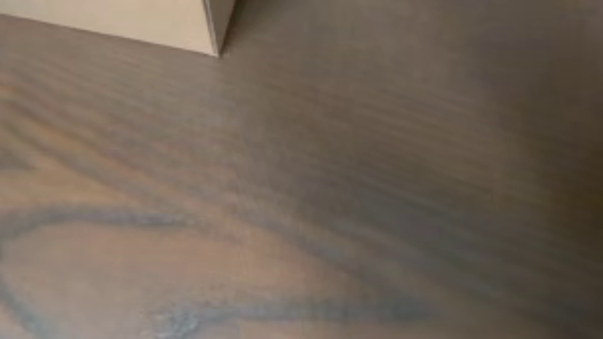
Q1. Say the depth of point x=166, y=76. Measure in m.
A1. 0.309 m, roughly.

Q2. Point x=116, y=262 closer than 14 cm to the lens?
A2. no

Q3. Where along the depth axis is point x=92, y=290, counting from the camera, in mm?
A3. I'd say 274 mm.

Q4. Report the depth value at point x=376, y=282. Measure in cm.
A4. The depth is 28.0 cm.

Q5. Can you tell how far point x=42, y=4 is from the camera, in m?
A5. 0.297 m, roughly.

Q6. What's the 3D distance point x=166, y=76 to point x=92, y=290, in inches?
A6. Somewhere around 4.2 in.

